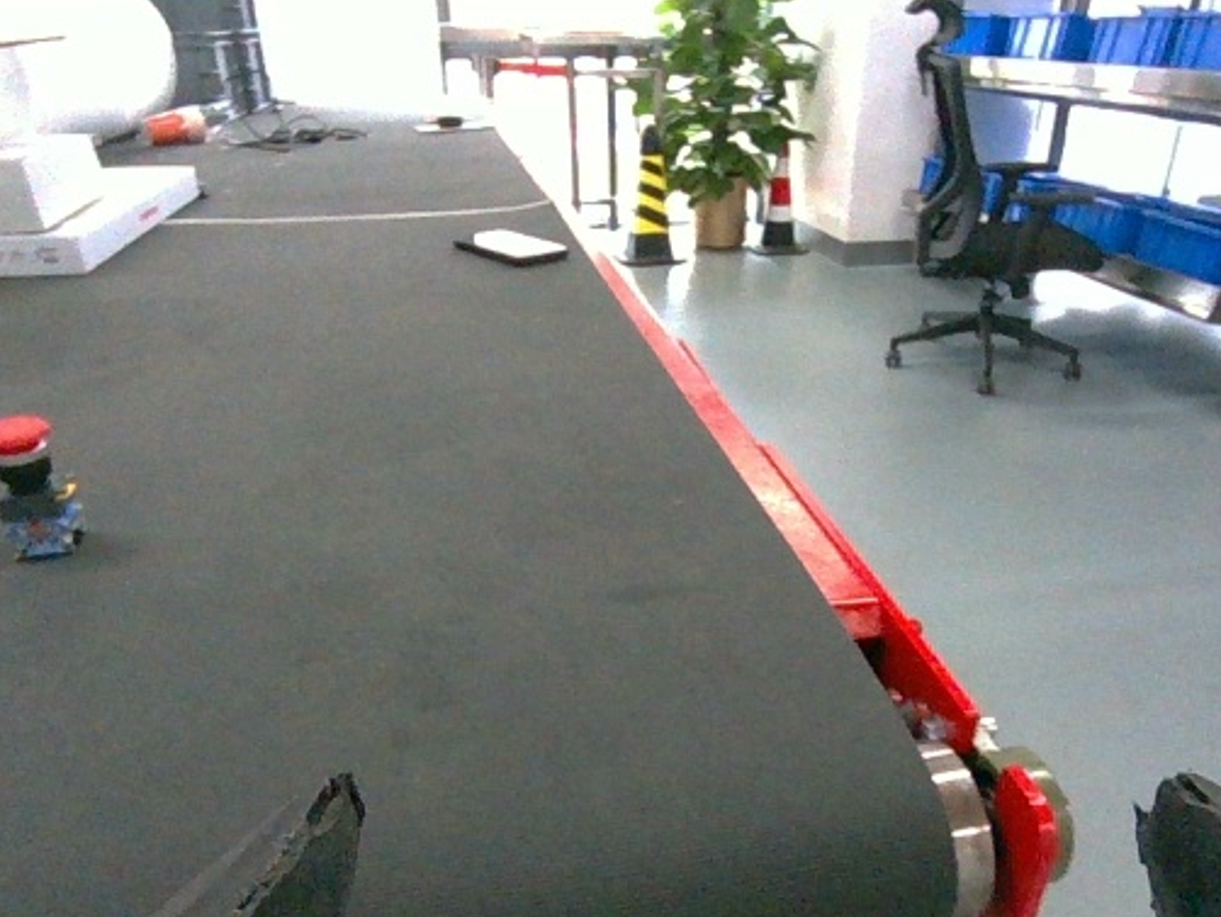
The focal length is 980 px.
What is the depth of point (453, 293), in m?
1.129
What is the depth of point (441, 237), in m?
1.382
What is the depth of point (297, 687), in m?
0.484
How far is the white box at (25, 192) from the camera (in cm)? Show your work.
Physical size ~ 10.6 cm
Endpoints: (12, 148), (38, 231)
Size in pixels = sqrt((38 - 12)**2 + (231 - 148)**2) = 87 px
Depth = focal length * physical size / size in pixels = 980 * 10.6 / 87 = 119.4 cm
